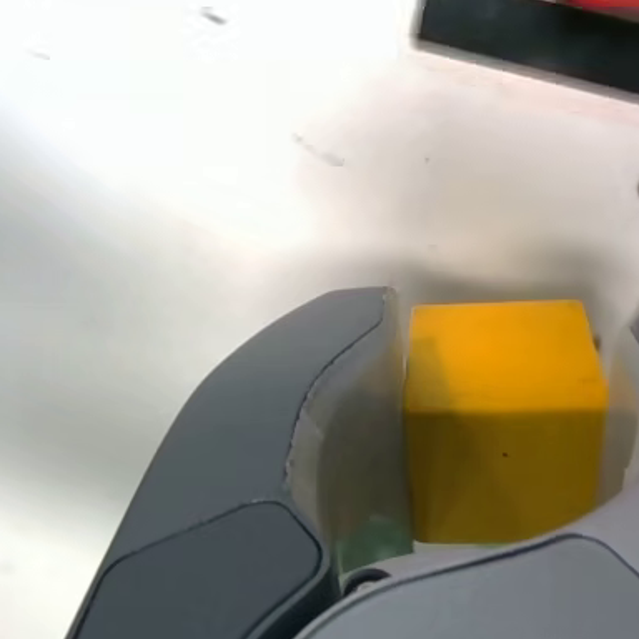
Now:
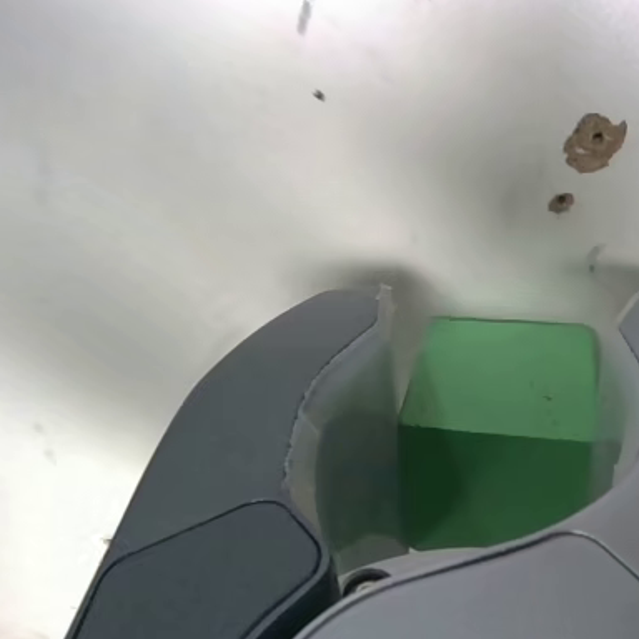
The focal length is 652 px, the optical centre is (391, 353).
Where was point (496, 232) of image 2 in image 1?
hidden
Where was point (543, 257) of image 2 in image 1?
hidden
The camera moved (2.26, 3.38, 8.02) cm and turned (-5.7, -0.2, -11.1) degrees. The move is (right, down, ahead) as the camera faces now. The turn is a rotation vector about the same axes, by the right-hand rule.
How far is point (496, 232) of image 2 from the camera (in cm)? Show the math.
Match in image 1: hidden, so can't triangulate
Estimated depth ≈ 14.8 cm
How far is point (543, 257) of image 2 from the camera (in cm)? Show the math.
Match in image 1: hidden, so can't triangulate
Estimated depth ≈ 15.0 cm
